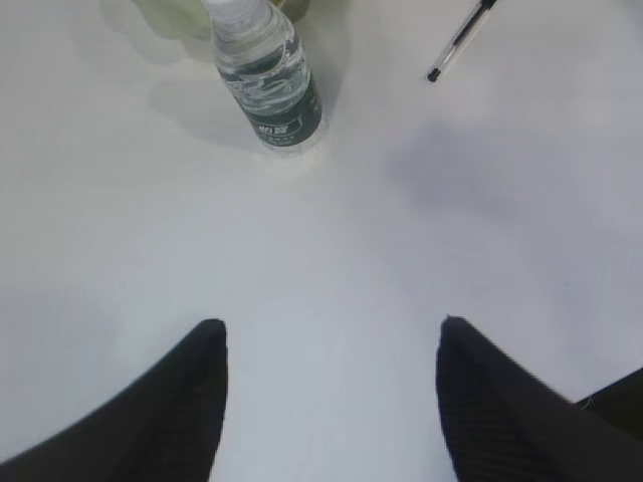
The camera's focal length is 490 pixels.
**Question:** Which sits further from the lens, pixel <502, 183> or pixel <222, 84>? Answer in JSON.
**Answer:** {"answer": "pixel <222, 84>"}

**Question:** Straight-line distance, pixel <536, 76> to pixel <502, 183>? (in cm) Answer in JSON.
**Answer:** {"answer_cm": 9.8}

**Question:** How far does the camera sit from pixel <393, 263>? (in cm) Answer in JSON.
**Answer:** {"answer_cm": 38.8}

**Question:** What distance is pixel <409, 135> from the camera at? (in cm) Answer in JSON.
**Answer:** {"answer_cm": 41.5}

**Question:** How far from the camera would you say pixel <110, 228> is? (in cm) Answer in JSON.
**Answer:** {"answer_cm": 43.2}

